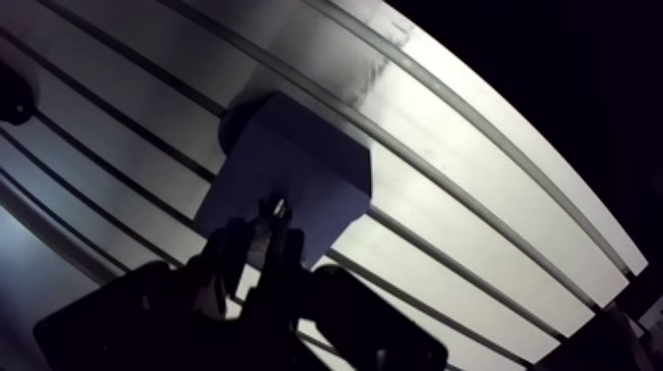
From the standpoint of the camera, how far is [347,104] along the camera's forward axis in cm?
24.3

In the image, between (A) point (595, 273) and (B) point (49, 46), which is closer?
(B) point (49, 46)

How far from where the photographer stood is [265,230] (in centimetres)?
18.9

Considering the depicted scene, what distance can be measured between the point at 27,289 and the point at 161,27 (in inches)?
15.26

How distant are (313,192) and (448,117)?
110 mm

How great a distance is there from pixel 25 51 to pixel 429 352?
376mm

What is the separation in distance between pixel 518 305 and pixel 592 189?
5.24 inches

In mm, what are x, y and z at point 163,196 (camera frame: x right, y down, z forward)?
(-135, 1, 291)

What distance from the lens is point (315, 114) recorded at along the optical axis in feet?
0.803

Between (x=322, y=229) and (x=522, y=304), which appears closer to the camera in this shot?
(x=322, y=229)

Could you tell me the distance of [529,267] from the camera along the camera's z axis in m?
0.289

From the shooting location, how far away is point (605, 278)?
0.944 feet

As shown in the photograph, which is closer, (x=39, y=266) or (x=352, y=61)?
(x=352, y=61)

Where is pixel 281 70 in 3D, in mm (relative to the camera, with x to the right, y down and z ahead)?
(-31, -84, 243)

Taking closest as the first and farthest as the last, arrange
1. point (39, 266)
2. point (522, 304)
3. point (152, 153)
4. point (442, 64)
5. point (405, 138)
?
point (442, 64), point (405, 138), point (152, 153), point (522, 304), point (39, 266)

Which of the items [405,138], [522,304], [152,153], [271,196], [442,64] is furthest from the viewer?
[522,304]

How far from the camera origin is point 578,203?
25.7 cm

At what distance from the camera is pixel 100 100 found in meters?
0.262

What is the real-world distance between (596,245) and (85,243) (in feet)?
1.620

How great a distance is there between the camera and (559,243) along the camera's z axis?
0.275 metres

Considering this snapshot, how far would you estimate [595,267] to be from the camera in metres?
0.283

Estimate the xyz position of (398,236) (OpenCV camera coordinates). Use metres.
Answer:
(0.054, 0.031, 0.286)

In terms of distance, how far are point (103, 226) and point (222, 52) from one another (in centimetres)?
20.6
